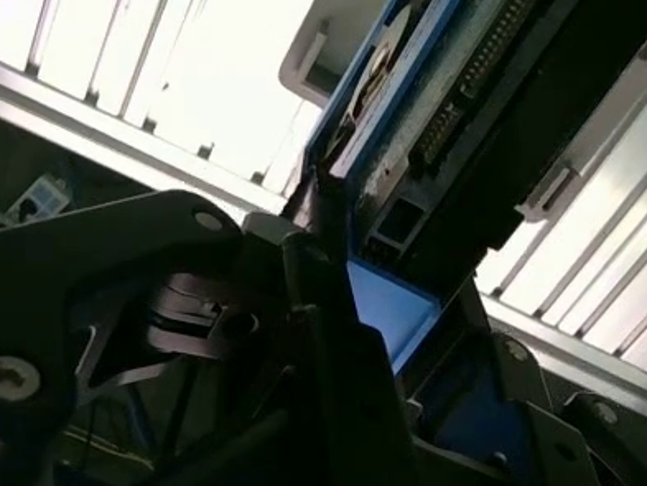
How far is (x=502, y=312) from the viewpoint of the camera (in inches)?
19.79

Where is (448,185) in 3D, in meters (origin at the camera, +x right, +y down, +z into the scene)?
(0.023, -0.011, 0.120)

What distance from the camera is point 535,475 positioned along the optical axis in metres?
0.085

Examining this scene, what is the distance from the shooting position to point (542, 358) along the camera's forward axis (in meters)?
0.522

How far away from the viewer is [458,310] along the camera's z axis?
13.3 centimetres

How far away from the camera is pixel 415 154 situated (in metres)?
0.124

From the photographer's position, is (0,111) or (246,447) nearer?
(246,447)

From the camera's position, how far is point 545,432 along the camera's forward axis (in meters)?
0.095

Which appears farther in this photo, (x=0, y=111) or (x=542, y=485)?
(x=0, y=111)

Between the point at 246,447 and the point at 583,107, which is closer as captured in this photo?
the point at 246,447

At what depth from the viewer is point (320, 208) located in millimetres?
134

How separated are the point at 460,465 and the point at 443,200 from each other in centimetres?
5.1

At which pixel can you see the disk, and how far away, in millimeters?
(507, 74), 113 millimeters

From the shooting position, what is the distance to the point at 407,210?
0.124 m

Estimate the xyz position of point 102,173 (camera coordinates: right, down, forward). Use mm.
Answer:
(-449, -140, 1353)

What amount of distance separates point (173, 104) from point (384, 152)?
1.077 feet

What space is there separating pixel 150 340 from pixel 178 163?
0.363m
